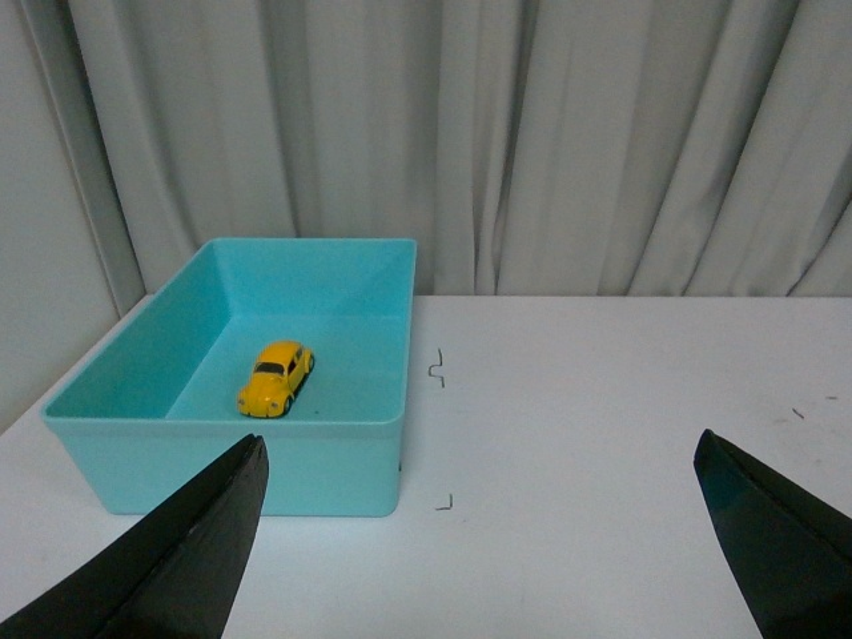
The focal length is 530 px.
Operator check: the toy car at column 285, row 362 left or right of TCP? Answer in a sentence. To reach the toy car at column 285, row 362, the hand has to go left.
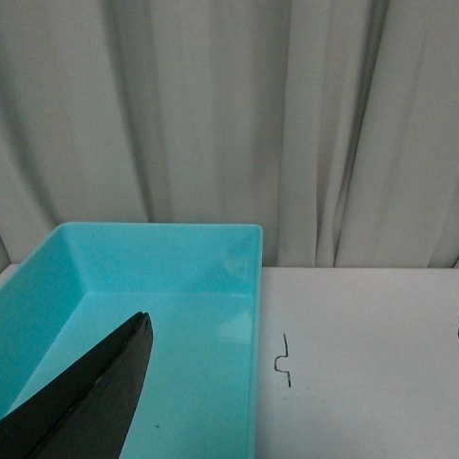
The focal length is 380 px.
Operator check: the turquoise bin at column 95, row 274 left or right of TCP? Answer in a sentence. To reach the turquoise bin at column 95, row 274, the hand has to go left.
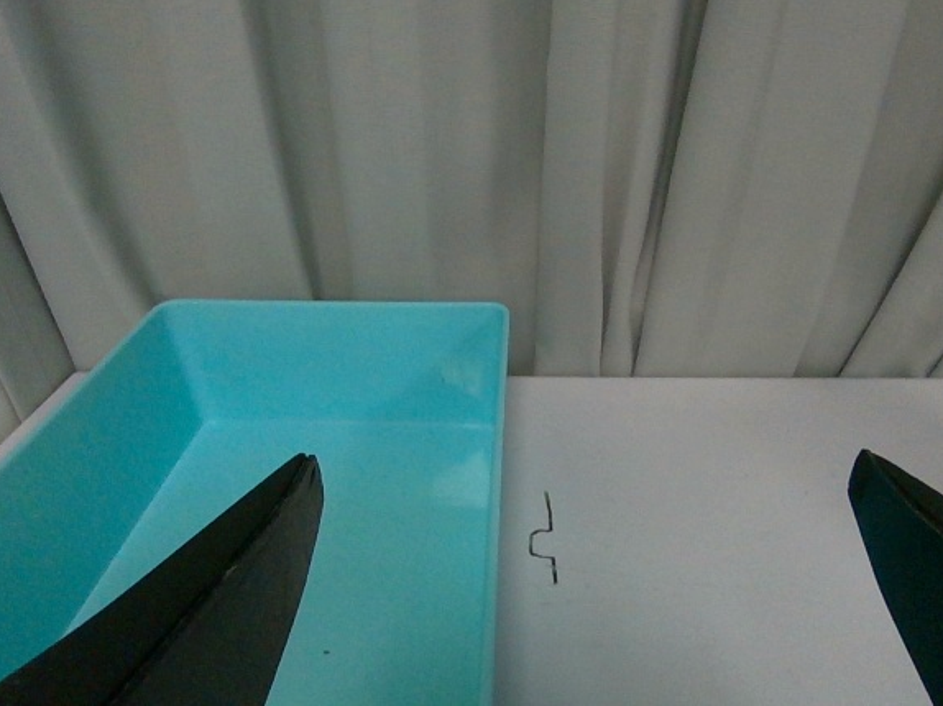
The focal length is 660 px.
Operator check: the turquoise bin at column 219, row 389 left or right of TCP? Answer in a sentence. To reach the turquoise bin at column 219, row 389, the hand has to go left.
